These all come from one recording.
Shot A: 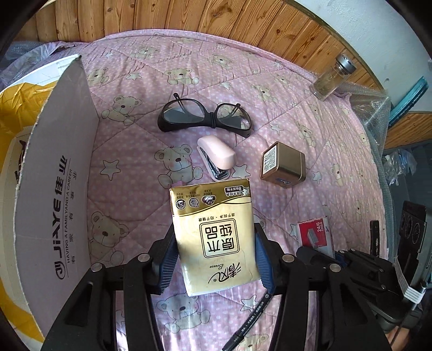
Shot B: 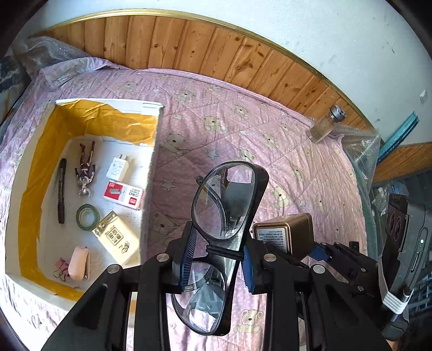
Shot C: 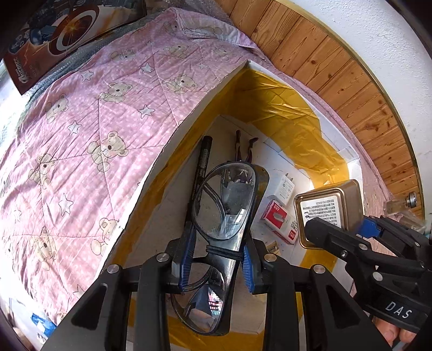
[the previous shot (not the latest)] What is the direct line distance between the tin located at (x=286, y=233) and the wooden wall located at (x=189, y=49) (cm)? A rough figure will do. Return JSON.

{"value_cm": 56}

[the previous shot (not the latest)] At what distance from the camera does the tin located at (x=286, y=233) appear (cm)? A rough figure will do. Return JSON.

{"value_cm": 13}

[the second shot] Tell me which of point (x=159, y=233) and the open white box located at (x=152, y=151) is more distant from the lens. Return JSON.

{"value": "point (x=159, y=233)"}

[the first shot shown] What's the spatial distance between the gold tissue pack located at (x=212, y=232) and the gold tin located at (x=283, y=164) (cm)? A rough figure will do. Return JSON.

{"value_cm": 15}

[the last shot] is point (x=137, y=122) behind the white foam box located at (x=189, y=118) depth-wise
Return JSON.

{"value": true}

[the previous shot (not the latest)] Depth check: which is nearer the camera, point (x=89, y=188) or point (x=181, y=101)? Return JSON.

{"value": "point (x=89, y=188)"}

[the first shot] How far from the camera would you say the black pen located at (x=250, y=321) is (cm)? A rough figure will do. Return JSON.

{"value_cm": 16}

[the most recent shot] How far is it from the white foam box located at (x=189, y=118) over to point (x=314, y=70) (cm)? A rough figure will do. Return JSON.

{"value_cm": 50}

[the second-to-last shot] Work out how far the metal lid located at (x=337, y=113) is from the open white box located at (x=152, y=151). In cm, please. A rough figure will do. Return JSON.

{"value_cm": 62}

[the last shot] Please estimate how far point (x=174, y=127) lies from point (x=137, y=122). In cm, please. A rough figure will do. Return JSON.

{"value_cm": 6}

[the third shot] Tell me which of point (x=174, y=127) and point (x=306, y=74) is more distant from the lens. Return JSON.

{"value": "point (x=306, y=74)"}

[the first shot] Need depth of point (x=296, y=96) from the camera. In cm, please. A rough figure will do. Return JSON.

{"value_cm": 36}

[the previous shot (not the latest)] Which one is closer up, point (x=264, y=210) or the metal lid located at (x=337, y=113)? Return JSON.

{"value": "point (x=264, y=210)"}

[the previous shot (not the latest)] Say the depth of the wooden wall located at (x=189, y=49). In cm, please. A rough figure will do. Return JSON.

{"value_cm": 40}

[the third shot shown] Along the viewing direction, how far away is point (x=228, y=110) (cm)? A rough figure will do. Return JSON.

{"value_cm": 25}

